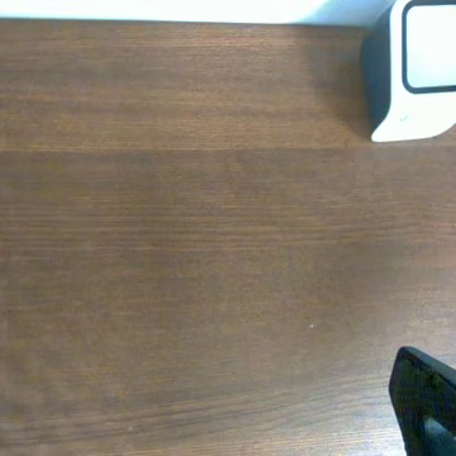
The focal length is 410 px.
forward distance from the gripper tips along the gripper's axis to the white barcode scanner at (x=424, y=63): 0.352 m
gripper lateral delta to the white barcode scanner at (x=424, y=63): 0.221 m to the right
